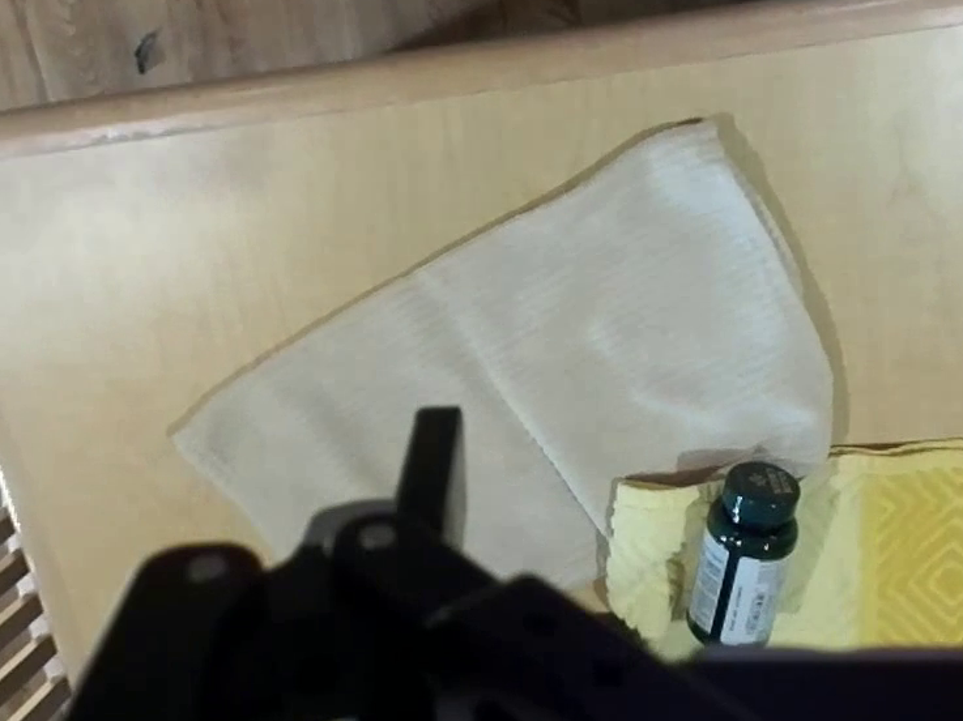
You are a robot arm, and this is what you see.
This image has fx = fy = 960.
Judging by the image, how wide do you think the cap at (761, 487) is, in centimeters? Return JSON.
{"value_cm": 3.9}
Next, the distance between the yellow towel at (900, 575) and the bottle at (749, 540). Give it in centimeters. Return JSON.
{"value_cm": 12.4}
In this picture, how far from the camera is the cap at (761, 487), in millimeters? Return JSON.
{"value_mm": 531}
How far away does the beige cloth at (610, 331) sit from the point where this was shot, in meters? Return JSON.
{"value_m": 0.539}
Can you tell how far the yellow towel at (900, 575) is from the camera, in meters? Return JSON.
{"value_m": 0.588}
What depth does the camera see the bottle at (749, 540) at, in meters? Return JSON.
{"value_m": 0.531}
